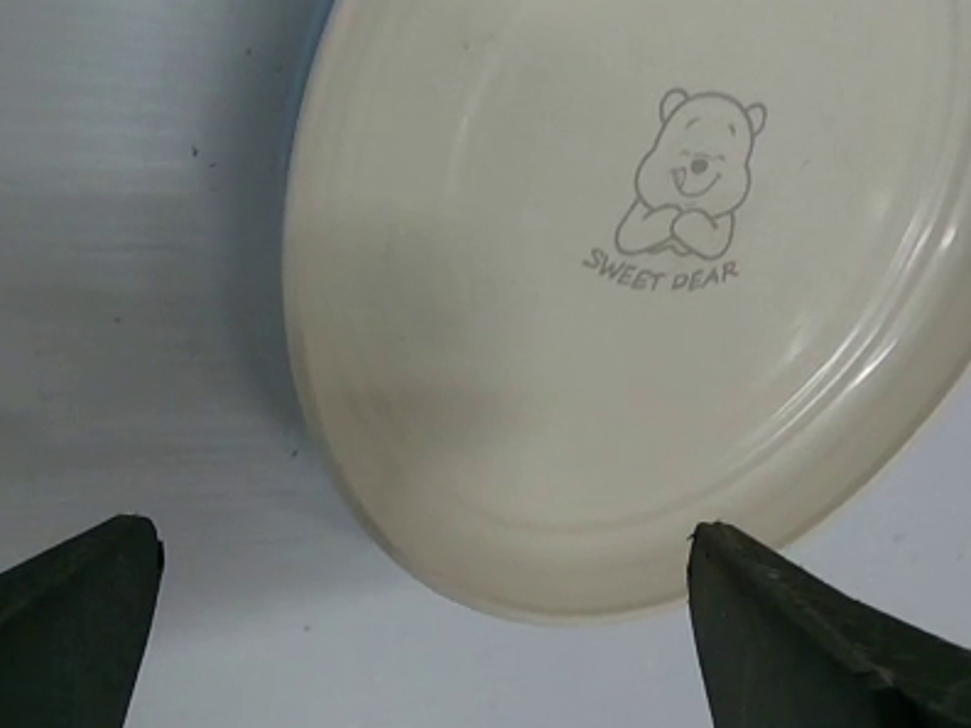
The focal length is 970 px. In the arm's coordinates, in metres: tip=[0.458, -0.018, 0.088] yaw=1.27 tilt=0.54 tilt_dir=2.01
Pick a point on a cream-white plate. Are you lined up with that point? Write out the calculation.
Cream-white plate: at (692, 207)
Where the gripper would land: (321, 401)
Offset right in the picture ≈ 0.098 m
Offset up in the picture ≈ 0.022 m
Picture right, in the arm's axes = (cos(yaw), sin(yaw)) = (cos(1.27), sin(1.27)) = (0.296, 0.955)
Picture up, in the arm's axes = (-sin(yaw), cos(yaw)) = (-0.955, 0.296)
Move = offset right × picture right + offset up × picture up = 0.098 × (0.296, 0.955) + 0.022 × (-0.955, 0.296) = (0.008, 0.100) m
New position = tip + move = (0.458, -0.018) + (0.008, 0.100) = (0.466, 0.082) m
Distance to move = √(0.008² + 0.100²) = 0.100 m
Lined up (within 0.02 m)? 0.100 ≥ 0.02, so no
